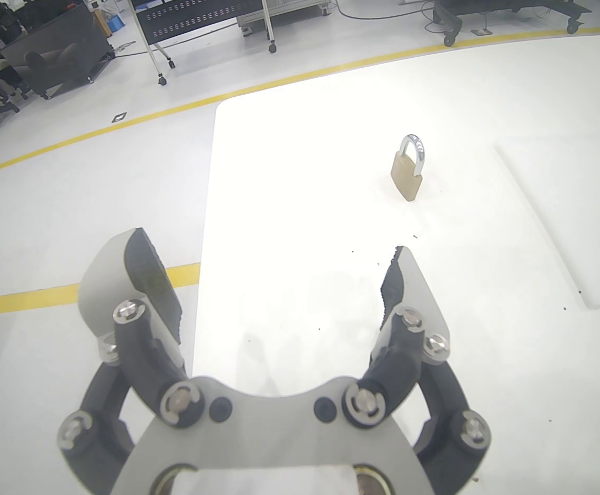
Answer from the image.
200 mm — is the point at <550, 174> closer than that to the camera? No
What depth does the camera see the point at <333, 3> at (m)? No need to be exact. The camera is 2.72 m from the point at <333, 3>.
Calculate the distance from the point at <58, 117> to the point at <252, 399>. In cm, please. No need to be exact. Estimated: 367 cm.
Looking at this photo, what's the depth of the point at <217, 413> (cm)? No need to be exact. 6 cm, roughly.
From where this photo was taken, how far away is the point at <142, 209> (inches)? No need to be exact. 53 in from the camera.
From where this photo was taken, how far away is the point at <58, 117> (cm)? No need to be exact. Somewhere near 228 cm.
